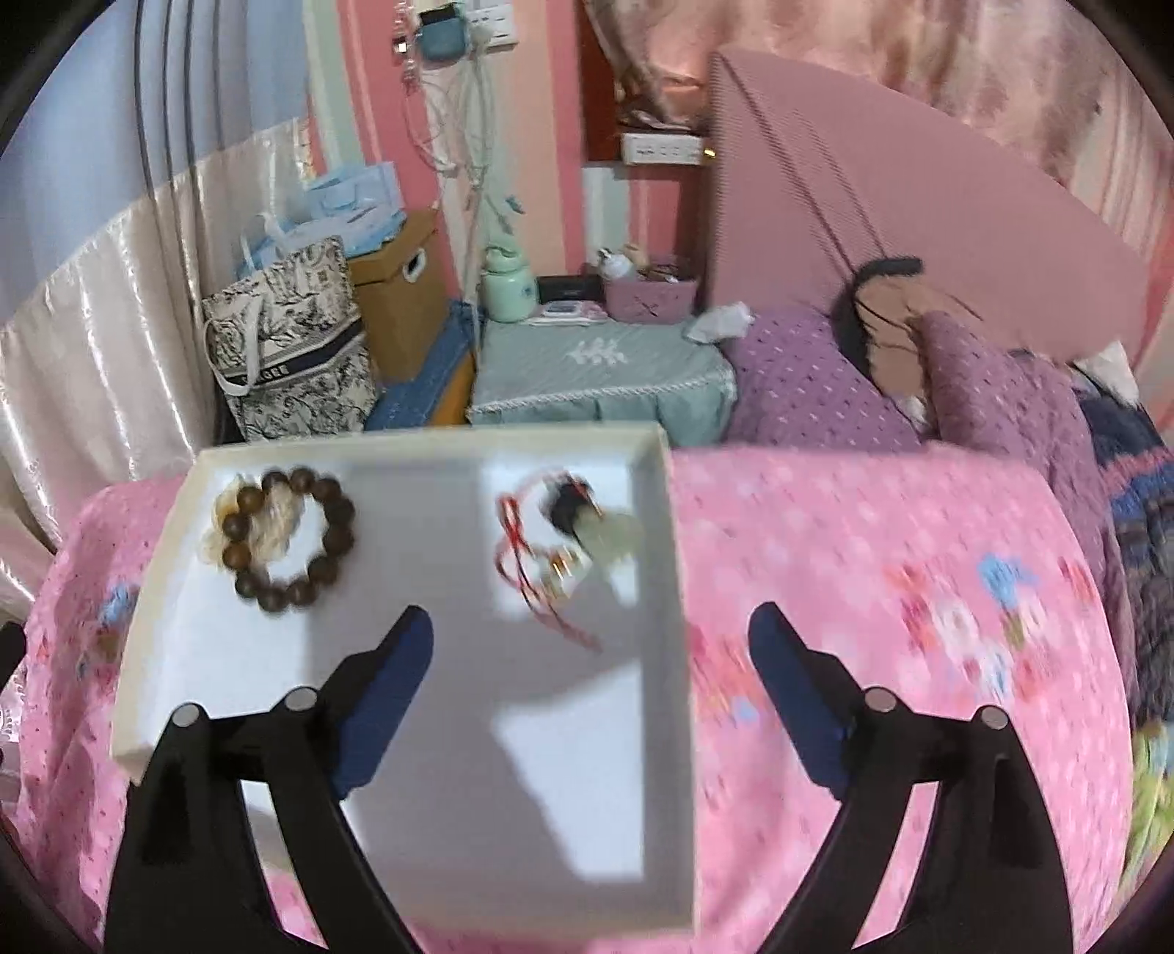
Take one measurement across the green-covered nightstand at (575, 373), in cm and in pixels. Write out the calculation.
Actual size ≈ 46.8 cm
Edge pixels: (478, 364), (736, 390)
Apparent size = √((736 − 478)² + (390 − 364)²) = 259 px
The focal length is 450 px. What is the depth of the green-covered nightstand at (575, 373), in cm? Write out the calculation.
Distance = focal length × actual size ÷ apparent size = 450 × 46.8 ÷ 259 = 81.3 cm
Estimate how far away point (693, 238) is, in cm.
84.9
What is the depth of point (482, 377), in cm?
78.9
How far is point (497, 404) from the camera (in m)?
0.742
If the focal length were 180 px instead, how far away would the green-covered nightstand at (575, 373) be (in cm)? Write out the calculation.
Distance = focal length × actual size ÷ apparent size = 180 × 46.8 ÷ 259 = 32.5 cm
